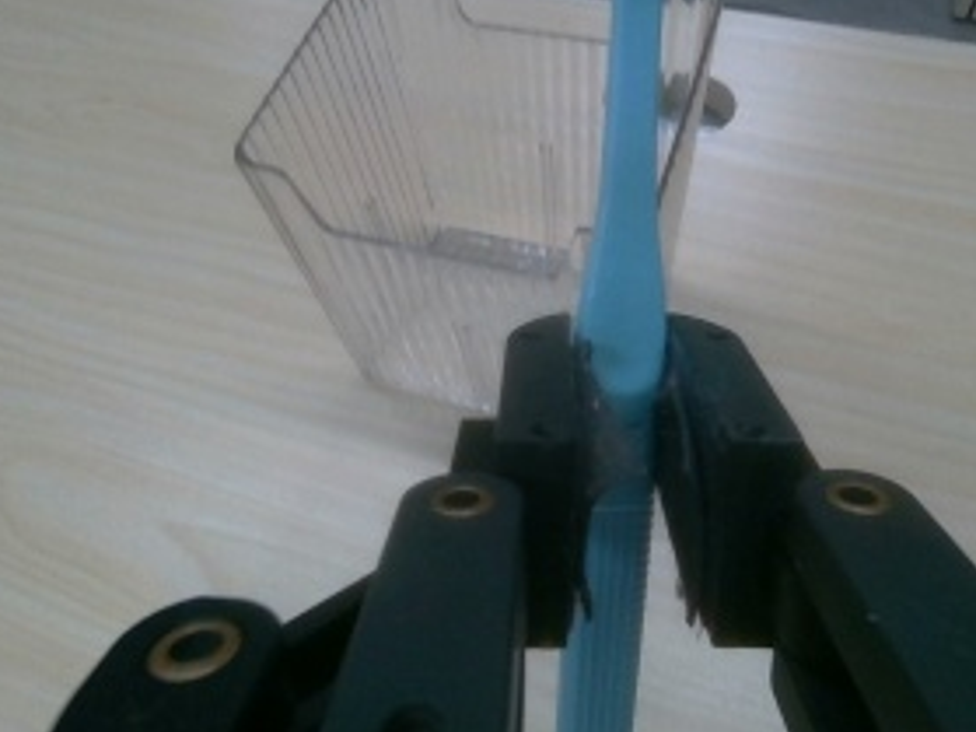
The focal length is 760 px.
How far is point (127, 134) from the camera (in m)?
0.365
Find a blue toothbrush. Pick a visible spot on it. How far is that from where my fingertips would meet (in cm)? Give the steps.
Where the fingertips would meet: pixel (608, 369), depth ≈ 11.2 cm
Blue toothbrush: pixel (627, 274), depth ≈ 9.3 cm
Ahead = object depth - fingertip depth = 9.3 - 11.2 = -1.9 cm
Right of the fingertips ≈ 0.1 cm
Down from the fingertips ≈ -1.3 cm
Total distance = √(ahead² + right² + down²) = √((-1.9)² + 0.1² + (-1.3)²) = 2.3 cm
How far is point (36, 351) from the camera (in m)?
0.293
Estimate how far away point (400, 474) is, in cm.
25.6
